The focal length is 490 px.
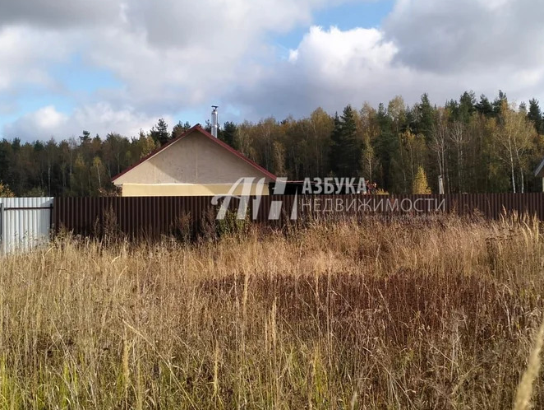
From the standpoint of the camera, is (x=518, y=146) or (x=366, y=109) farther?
(x=366, y=109)

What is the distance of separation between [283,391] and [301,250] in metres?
6.59

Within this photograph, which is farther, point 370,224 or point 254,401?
point 370,224

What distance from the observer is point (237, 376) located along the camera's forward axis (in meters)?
2.53

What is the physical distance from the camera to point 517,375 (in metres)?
2.37

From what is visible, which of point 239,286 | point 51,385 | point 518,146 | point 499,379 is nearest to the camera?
point 499,379

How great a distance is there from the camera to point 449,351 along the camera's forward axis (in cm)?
271

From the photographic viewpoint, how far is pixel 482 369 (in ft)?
7.28

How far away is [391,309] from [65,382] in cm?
247

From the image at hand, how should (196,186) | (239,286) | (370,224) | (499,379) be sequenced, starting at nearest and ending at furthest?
(499,379), (239,286), (370,224), (196,186)

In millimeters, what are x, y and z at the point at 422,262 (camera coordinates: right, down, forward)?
(2202, 834, 6926)

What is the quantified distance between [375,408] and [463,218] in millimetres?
9893

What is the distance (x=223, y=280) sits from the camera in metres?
5.97

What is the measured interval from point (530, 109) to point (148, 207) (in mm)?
59958

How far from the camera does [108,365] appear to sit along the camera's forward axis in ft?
9.90

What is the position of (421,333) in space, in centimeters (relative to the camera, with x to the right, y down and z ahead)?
(101, 86, 319)

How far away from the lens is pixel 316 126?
207 feet

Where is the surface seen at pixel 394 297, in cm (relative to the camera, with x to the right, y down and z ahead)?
(114, 86, 446)

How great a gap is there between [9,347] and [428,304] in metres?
3.08

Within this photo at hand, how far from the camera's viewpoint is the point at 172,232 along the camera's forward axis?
545 inches

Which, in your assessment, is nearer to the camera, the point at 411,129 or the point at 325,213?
the point at 325,213

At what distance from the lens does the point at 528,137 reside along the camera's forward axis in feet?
148

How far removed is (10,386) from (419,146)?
53520 millimetres
